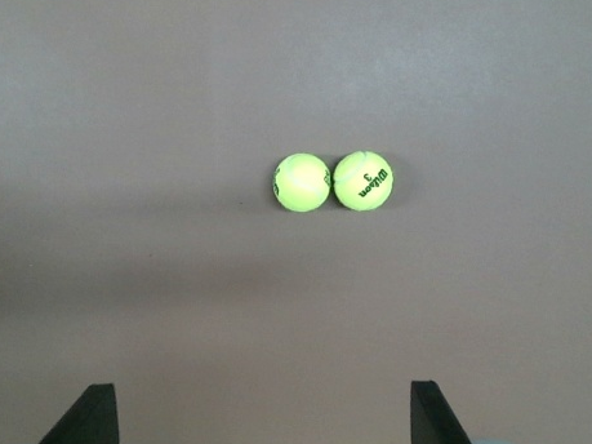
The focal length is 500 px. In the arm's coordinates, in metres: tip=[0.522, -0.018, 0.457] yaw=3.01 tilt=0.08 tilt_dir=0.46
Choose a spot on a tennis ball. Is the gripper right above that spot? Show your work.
Tennis ball: at (301, 176)
Spot straight below the gripper: (307, 205)
Gap right in the picture ≈ -0.006 m
Gap up in the picture ≈ 0.033 m
Picture right, in the arm's axes = (cos(yaw), sin(yaw)) = (cos(3.01), sin(3.01)) = (-0.991, 0.131)
Picture up, in the arm's axes = (-sin(yaw), cos(yaw)) = (-0.131, -0.991)
Move = gap right × picture right + gap up × picture up = -0.006 × (-0.991, 0.131) + 0.033 × (-0.131, -0.991) = (0.002, -0.033) m
Goal = tip + move = (0.522, -0.018) + (0.002, -0.033) = (0.524, -0.051) m
Distance to move = √(0.002² + (-0.033)²) = 0.033 m
Lined up (within 0.02 m)? 0.033 ≥ 0.02, so no
